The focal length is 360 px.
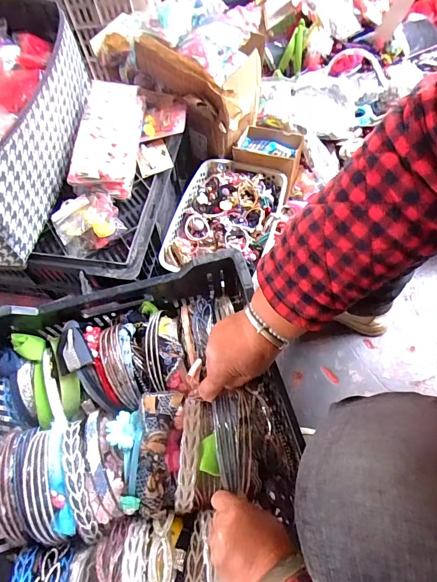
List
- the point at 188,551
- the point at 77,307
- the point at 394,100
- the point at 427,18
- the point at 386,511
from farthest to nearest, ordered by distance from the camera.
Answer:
the point at 427,18
the point at 394,100
the point at 77,307
the point at 188,551
the point at 386,511

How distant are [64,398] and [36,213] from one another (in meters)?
0.29

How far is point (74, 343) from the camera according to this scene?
50.3 centimetres

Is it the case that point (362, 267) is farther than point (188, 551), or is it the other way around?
point (188, 551)

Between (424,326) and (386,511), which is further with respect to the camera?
(424,326)

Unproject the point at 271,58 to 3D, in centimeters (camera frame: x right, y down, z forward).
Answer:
(15.6, -68.9, 106.7)

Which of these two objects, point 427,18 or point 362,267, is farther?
point 427,18

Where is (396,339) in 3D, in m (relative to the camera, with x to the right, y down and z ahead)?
(0.340, 0.092, 0.685)

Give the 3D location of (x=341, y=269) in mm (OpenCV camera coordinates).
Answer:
(107, -19, 312)

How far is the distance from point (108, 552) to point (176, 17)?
2.781ft

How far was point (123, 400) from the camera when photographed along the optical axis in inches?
19.88

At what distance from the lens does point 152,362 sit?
1.729 ft

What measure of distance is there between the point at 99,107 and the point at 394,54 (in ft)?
2.85

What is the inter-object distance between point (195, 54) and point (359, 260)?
0.56 m

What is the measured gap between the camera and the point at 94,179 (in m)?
0.57

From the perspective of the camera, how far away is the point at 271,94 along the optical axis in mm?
891

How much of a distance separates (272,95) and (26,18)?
0.54m

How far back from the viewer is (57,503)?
1.411 feet

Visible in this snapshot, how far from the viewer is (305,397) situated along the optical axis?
0.66m

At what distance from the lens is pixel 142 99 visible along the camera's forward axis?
0.69 meters

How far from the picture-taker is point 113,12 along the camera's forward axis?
3.210 feet

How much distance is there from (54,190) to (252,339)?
0.47 m

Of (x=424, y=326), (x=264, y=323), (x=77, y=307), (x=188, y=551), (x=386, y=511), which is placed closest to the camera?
(x=386, y=511)
